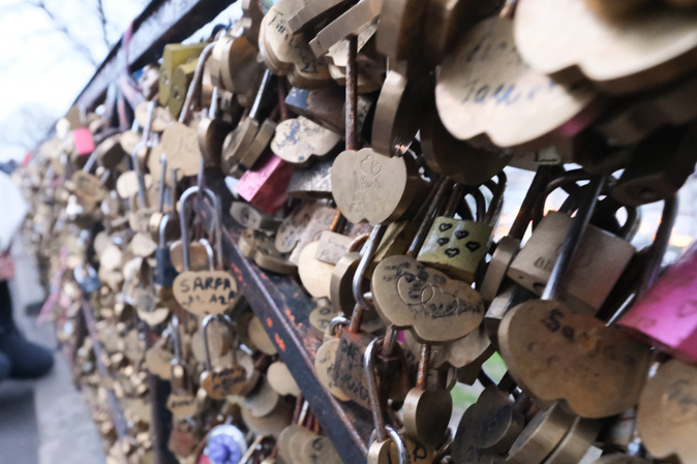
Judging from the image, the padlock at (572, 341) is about 76 millimeters long.
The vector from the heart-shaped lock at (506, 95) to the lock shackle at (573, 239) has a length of 55 millimeters.
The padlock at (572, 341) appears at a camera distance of 205 millimeters.
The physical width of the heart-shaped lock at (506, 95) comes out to 46 millimeters.
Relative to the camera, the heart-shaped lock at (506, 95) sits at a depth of 188 millimeters.
